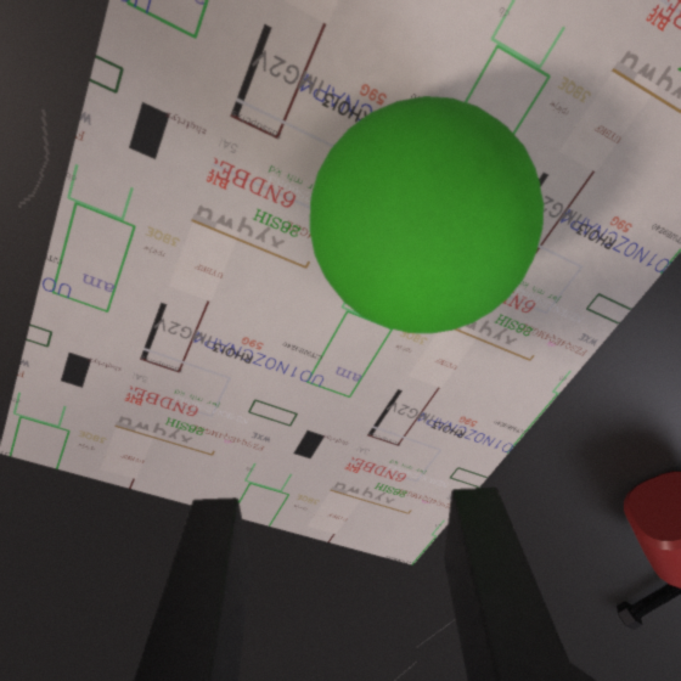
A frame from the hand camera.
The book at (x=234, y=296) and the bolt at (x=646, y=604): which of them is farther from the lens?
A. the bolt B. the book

A

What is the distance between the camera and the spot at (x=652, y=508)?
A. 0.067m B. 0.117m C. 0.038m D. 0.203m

D

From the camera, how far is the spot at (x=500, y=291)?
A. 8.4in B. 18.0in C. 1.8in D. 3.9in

D

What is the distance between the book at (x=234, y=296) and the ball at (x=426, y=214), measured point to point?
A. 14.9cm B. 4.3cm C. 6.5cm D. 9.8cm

C

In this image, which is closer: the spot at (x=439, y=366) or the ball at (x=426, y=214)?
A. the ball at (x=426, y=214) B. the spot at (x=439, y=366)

A

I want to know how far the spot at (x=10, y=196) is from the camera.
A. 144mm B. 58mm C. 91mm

A

